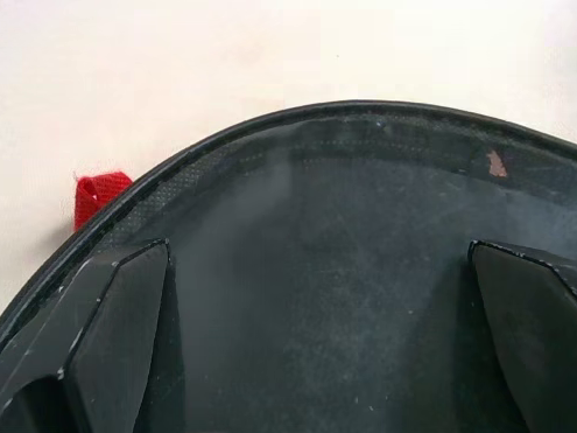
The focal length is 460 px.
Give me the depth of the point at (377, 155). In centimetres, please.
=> roughly 12.5cm
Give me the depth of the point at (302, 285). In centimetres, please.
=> roughly 10.4cm
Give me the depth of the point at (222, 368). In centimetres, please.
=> roughly 9.3cm
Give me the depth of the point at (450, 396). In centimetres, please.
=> roughly 9.1cm
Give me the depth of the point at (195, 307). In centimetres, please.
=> roughly 10.0cm
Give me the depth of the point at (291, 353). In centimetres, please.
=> roughly 9.5cm
